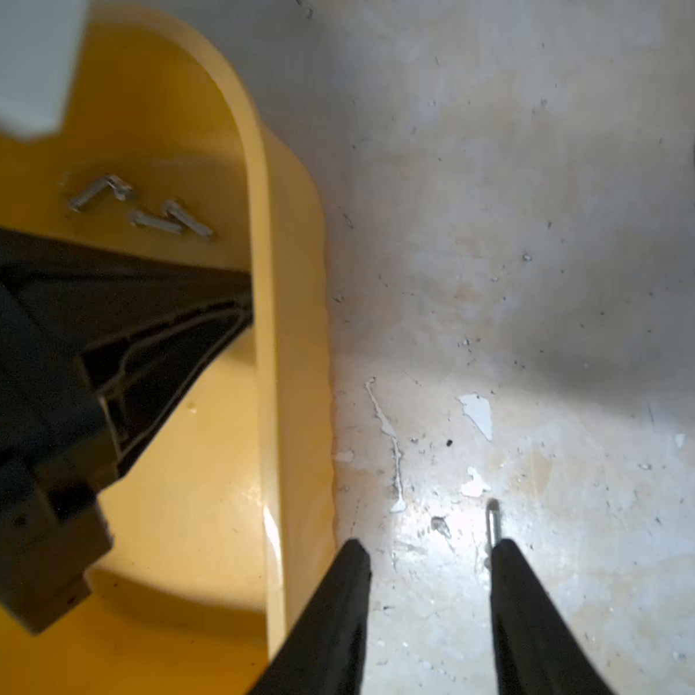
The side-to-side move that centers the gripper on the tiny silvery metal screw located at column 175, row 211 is 0.109 m left.
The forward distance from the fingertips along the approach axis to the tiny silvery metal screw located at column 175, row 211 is 0.118 m.
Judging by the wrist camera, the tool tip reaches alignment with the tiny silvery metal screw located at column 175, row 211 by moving up.
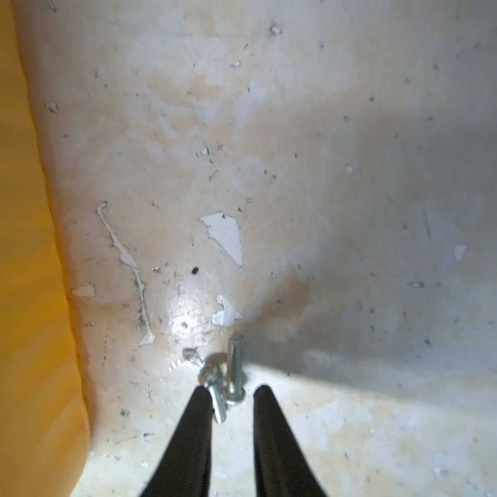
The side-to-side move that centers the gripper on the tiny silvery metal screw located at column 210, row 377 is 0.007 m left.
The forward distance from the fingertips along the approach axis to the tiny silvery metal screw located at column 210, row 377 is 0.016 m.
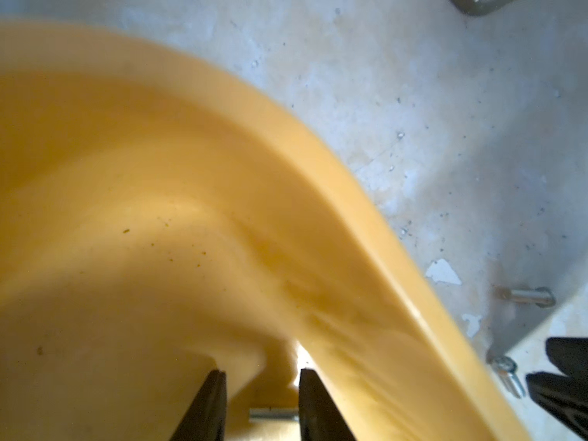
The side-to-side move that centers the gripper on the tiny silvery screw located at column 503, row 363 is 0.106 m right.
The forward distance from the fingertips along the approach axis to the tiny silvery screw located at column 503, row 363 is 0.018 m.
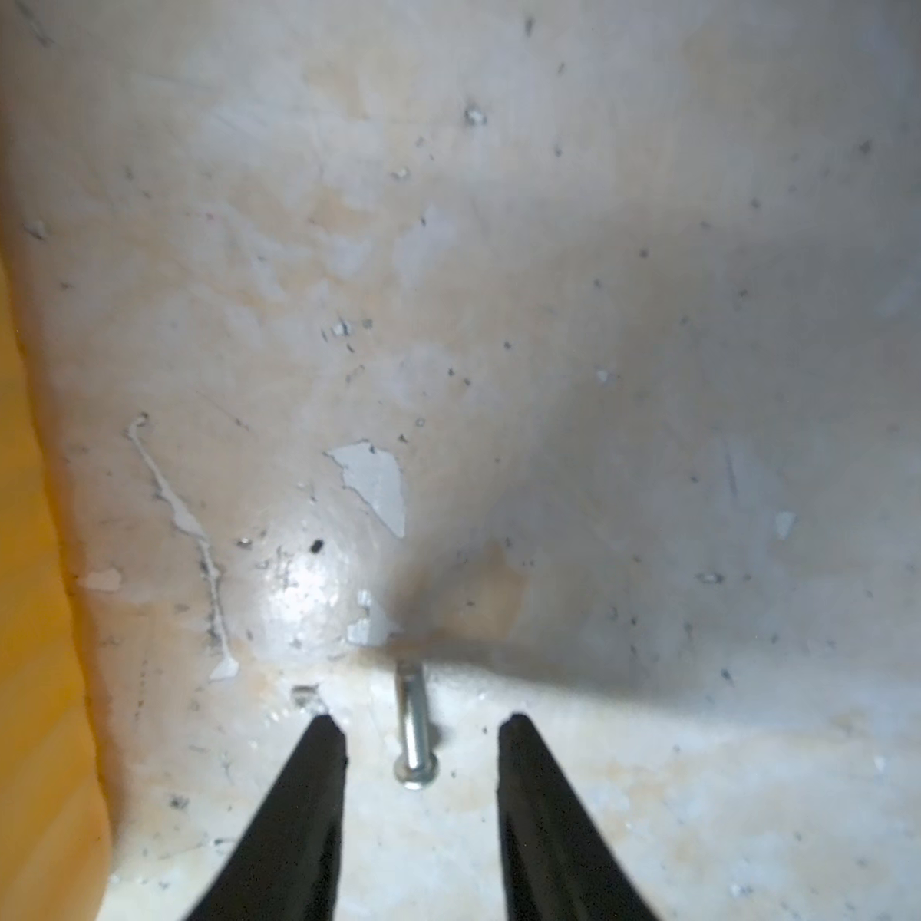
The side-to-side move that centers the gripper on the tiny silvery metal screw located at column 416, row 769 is 0.001 m right.
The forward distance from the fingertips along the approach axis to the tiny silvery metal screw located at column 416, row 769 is 0.011 m.
